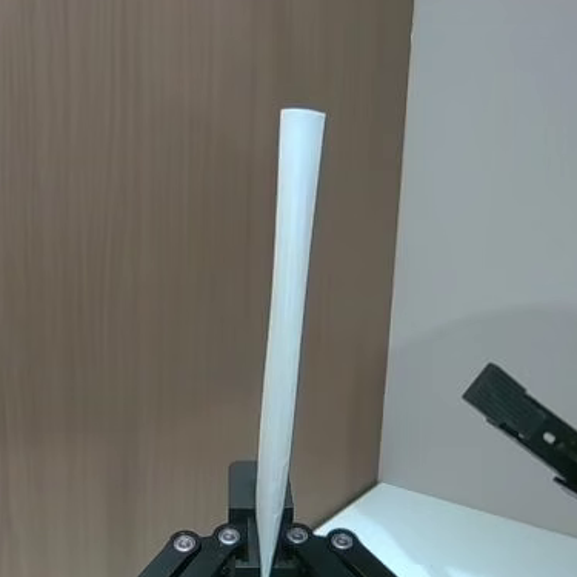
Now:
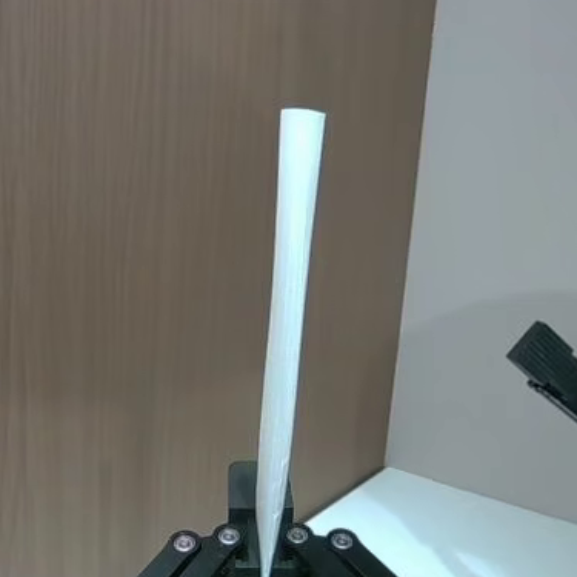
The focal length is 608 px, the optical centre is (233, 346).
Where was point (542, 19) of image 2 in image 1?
[517, 38]
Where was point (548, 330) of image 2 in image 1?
[501, 372]
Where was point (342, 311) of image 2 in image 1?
[328, 331]
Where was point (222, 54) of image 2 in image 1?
[195, 90]
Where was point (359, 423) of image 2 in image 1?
[350, 441]
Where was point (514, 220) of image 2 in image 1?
[497, 236]
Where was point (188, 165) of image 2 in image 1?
[164, 200]
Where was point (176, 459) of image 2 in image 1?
[162, 487]
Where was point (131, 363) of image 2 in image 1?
[113, 397]
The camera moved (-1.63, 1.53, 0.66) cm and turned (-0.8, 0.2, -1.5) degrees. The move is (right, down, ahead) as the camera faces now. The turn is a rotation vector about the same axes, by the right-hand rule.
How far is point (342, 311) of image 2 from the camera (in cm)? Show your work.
In image 1: (328, 331)
Lens distortion: small
With the camera's turn undone = (328, 331) rotated by (0.8, -0.2, 1.5) degrees = (326, 325)
Disparity in x = 326 - 342 = -16 px
Pixels from centre = 326 - 233 = 93 px
Depth = (focal length × move right - pixels from centre × move ahead) / disparity = (608 × (-1.63) - 93 × 0.66) / (-16) = (-991.04 - 61.38) / (-16) = -1052.42 / (-16) = 65.8 cm
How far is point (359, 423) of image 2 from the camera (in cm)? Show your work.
In image 1: (350, 441)
Lens distortion: small
With the camera's turn undone = (350, 441) rotated by (0.8, -0.2, 1.5) degrees = (345, 435)
Disparity in x = 345 - 359 = -14 px
Pixels from centre = 345 - 233 = 112 px
Depth = (focal length × move right - pixels from centre × move ahead) / disparity = (608 × (-1.63) - 112 × 0.66) / (-14) = (-991.04 - 73.92) / (-14) = -1064.96 / (-14) = 76.1 cm
